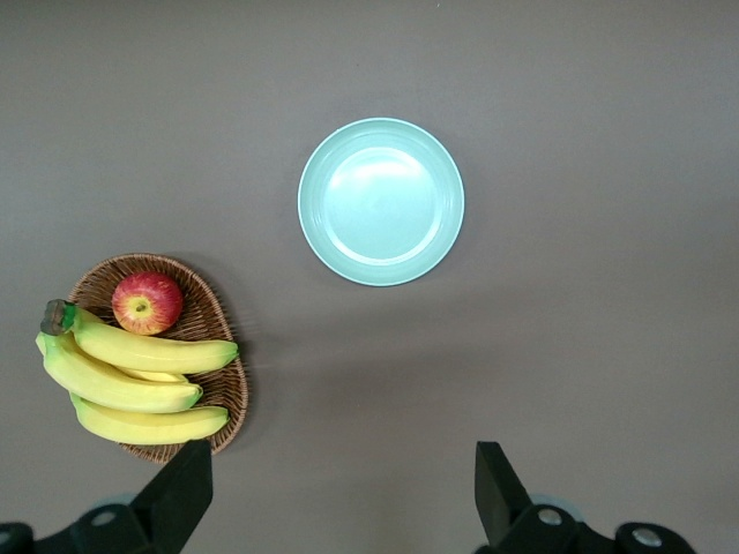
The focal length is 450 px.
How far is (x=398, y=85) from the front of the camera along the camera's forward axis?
0.535 metres

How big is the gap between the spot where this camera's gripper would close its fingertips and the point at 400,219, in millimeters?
412

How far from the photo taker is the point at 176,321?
0.551 m

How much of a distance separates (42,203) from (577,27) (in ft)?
2.267

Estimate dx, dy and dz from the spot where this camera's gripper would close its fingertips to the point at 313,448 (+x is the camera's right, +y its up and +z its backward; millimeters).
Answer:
(-70, -162, -436)

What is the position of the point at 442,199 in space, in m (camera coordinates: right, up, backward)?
(0.084, 0.100, -0.541)

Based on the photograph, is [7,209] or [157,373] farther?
[7,209]

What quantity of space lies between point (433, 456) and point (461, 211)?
325 millimetres

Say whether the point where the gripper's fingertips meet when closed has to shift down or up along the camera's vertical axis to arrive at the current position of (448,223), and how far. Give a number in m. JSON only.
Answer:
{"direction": "up", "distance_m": 0.133}

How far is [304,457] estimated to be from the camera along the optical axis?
603mm

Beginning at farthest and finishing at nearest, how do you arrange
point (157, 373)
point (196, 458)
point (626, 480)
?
point (626, 480), point (157, 373), point (196, 458)

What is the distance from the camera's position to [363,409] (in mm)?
591

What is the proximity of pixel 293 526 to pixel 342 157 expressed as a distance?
502mm

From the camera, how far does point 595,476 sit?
597mm

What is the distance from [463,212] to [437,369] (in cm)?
20.4

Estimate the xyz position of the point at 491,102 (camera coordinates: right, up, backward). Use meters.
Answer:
(0.142, 0.216, -0.535)

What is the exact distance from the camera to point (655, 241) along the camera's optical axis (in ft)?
1.816

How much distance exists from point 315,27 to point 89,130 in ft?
1.005

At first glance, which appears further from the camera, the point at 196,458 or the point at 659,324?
the point at 659,324

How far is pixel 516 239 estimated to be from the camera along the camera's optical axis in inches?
21.93

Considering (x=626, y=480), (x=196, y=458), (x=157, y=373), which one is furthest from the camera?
(x=626, y=480)

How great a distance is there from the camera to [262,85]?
0.537 m

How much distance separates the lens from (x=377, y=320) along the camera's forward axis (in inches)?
22.62

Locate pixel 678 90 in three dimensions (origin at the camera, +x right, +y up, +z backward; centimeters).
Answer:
(36.3, 22.8, -52.8)

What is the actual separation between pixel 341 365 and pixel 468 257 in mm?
213

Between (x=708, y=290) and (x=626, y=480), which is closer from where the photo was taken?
(x=708, y=290)

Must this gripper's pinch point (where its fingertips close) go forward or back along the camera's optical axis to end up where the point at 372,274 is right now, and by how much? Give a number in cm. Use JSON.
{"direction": "forward", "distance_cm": 38.9}
